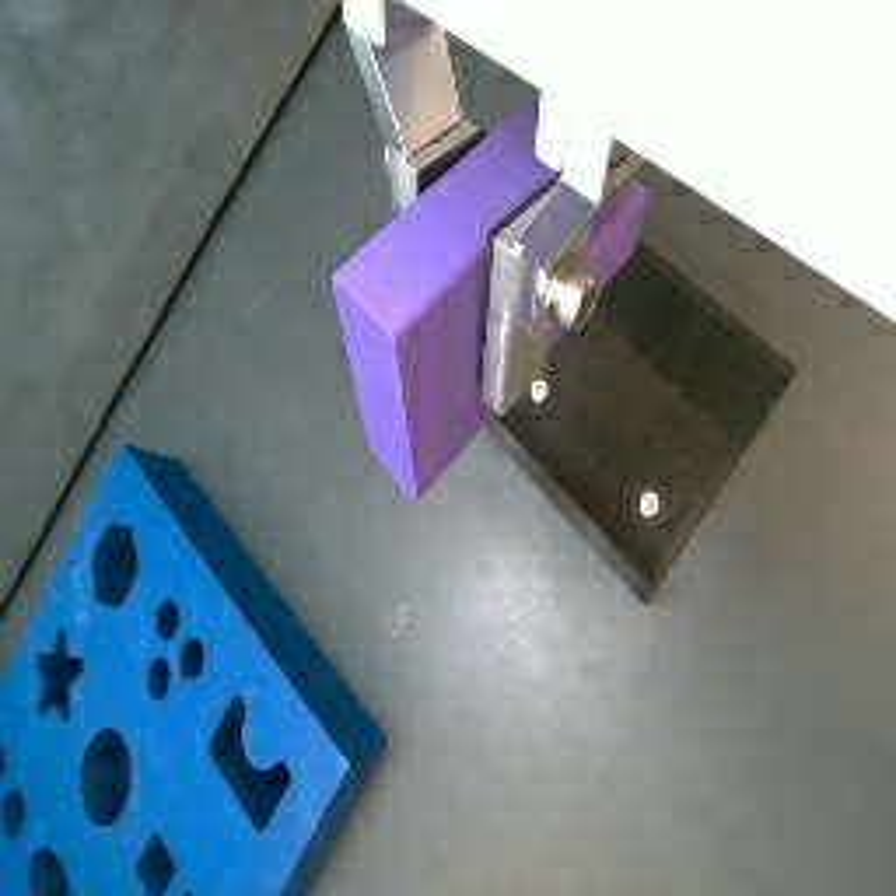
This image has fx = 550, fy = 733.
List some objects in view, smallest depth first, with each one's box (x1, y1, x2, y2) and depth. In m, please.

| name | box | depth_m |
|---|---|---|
| black tray | [494, 248, 794, 602] | 0.295 |
| blue shape sorter board | [0, 448, 385, 896] | 0.323 |

